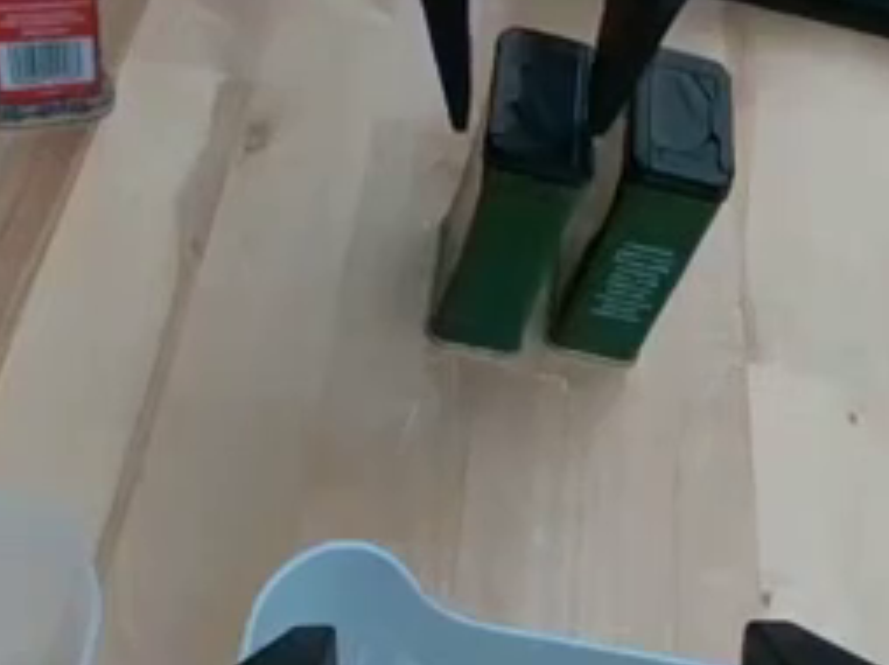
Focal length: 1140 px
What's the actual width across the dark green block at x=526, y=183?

1.2 in

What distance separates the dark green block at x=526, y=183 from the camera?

12.1 in

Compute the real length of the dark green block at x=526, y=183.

3.7 in

